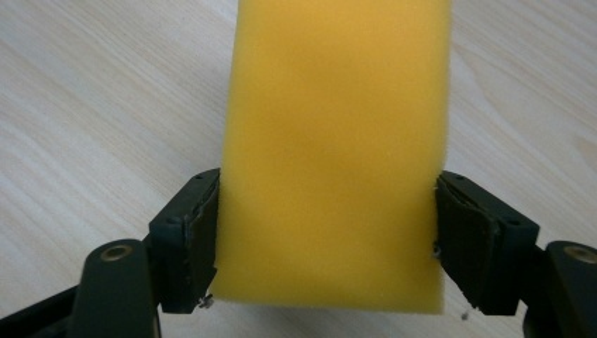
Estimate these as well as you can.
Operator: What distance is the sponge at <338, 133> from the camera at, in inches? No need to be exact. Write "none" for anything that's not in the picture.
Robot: ~4 inches
